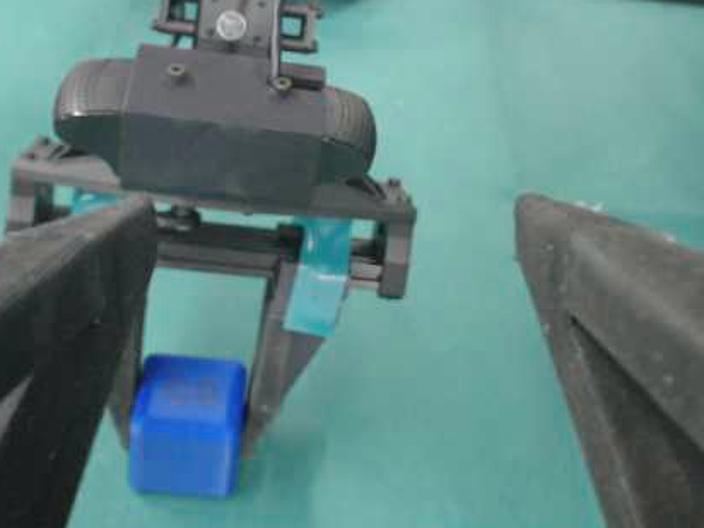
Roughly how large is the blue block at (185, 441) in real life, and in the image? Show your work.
Real size ≈ 5.2 cm
Opposite edges: (180, 495), (193, 357)
Size in the image = √((193 - 180)² + (495 - 357)²) = 139 px
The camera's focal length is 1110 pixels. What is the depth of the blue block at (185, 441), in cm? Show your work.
Depth = focal length · real size / size in the image = 1110 · 5.2 / 139 = 41.5 cm
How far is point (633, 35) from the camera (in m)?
0.739
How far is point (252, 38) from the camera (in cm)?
34.3
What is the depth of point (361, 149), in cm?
31.5
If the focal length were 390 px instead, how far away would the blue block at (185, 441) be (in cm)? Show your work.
Depth = focal length · real size / size in the image = 390 · 5.2 / 139 = 14.6 cm
